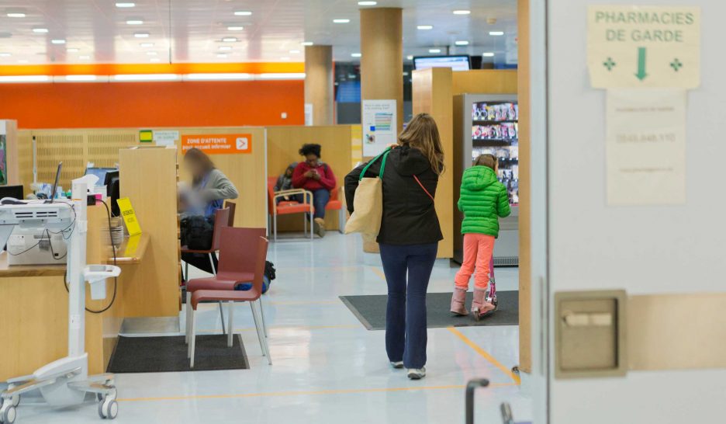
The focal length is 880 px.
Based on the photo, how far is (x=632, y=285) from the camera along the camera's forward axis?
1.53 meters

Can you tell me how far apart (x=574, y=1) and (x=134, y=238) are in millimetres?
5306

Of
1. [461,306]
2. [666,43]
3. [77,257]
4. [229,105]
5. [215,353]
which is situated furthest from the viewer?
[229,105]

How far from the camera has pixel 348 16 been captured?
12.9 meters

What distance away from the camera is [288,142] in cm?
1378

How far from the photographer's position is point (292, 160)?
1382 centimetres

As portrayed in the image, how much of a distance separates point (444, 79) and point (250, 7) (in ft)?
11.6

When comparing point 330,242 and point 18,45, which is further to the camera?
point 18,45

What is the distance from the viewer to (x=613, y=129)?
59.7 inches

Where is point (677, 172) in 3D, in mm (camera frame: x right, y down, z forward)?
(552, -70, 1540)

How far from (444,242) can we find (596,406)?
8252mm

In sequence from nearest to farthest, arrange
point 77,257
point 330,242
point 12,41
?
point 77,257, point 330,242, point 12,41

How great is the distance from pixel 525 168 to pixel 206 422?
6.72 ft

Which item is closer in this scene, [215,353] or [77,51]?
[215,353]

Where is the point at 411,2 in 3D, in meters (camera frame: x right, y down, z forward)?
(0.62, -2.65, 11.12)

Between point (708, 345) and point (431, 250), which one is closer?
point (708, 345)

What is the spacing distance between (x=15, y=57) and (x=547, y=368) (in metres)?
19.7

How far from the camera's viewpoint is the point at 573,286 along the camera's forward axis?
4.97 feet

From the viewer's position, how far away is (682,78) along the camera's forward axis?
1.54 m

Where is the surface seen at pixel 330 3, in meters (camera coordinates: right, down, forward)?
(-0.42, -2.72, 11.46)

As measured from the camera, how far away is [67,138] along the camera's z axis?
1235cm

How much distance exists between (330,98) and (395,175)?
12250mm

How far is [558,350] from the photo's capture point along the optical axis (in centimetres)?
152
